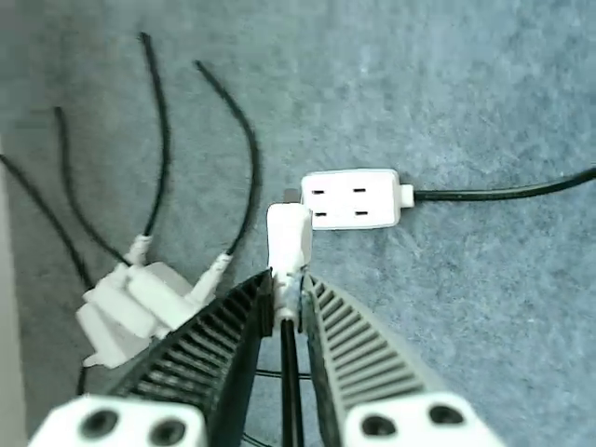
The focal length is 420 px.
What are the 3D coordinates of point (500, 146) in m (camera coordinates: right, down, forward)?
(0.098, -0.038, 0.205)

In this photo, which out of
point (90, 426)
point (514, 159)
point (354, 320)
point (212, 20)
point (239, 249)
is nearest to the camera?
point (90, 426)

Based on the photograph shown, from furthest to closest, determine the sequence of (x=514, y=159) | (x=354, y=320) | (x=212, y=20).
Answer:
(x=212, y=20)
(x=514, y=159)
(x=354, y=320)

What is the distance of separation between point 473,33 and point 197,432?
0.665 feet

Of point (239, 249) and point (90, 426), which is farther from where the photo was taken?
point (239, 249)

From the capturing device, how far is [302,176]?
24.2cm

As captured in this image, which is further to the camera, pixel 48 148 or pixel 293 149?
pixel 48 148

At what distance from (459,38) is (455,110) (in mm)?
33

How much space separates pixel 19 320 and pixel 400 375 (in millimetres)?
374

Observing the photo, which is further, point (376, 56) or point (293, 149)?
point (293, 149)

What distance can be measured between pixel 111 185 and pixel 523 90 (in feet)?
0.828

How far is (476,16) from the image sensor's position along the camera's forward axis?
195mm

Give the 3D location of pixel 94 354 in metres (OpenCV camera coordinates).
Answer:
(-0.160, 0.102, 0.332)

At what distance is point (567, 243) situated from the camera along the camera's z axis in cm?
20.6

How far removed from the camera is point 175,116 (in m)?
0.259

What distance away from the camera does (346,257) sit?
0.804 ft

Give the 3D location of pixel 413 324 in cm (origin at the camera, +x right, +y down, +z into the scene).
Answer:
(6.6, 5.7, 24.1)

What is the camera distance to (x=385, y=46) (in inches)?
8.30

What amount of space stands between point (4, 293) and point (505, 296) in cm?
36.9

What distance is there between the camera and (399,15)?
0.672ft

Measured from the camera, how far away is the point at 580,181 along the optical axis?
19.7cm

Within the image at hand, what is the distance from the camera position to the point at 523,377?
0.225m

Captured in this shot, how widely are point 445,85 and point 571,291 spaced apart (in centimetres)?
12.0
